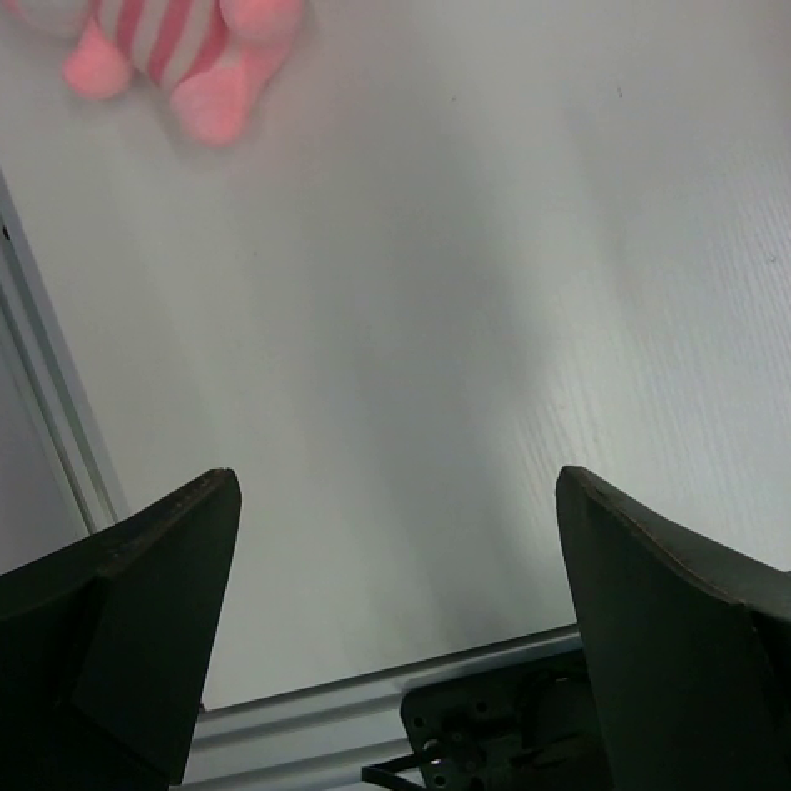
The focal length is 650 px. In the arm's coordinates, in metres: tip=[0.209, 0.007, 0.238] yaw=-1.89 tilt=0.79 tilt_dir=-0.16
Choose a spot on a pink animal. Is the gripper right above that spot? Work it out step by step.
Pink animal: at (212, 54)
Going straight down, the gripper lands at: (462, 399)
Gap right in the picture ≈ -0.114 m
Gap up in the picture ≈ 0.171 m
Picture right, in the arm's axes = (cos(yaw), sin(yaw)) = (cos(-1.89), sin(-1.89)) = (-0.314, -0.949)
Picture up, in the arm's axes = (-sin(yaw), cos(yaw)) = (0.949, -0.314)
Move = gap right × picture right + gap up × picture up = -0.114 × (-0.314, -0.949) + 0.171 × (0.949, -0.314) = (0.198, 0.054) m
New position = tip + move = (0.209, 0.007) + (0.198, 0.054) = (0.407, 0.061) m
Distance to move = √(0.198² + 0.054²) = 0.205 m
Lined up (within 0.02 m)? 0.205 ≥ 0.02, so no
